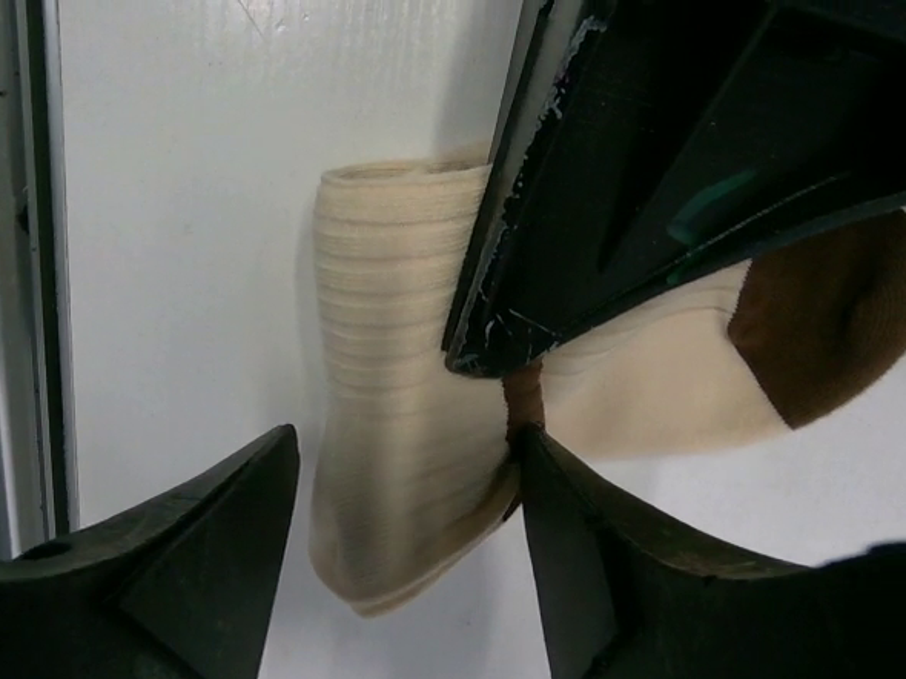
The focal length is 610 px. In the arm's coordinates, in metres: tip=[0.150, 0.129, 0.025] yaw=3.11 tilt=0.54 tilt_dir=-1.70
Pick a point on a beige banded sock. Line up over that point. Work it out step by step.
Beige banded sock: pixel (754, 349)
Going straight down, the gripper lands at: (405, 440)
Error right in the image ≈ 0.098 m
Error up in the image ≈ 0.016 m
Image right, in the arm's axes = (cos(yaw), sin(yaw)) = (cos(3.11), sin(3.11)) = (-1.000, 0.032)
Image up, in the arm's axes = (-sin(yaw), cos(yaw)) = (-0.032, -1.000)
Move = error right × image right + error up × image up = 0.098 × (-1.000, 0.032) + 0.016 × (-0.032, -1.000) = (-0.099, -0.013) m
Target = tip + move = (0.150, 0.129) + (-0.099, -0.013) = (0.051, 0.116) m
Distance to move = √((-0.099)² + (-0.013)²) = 0.100 m
Lined up already (within 0.02 m)? 0.100 ≥ 0.02, so no
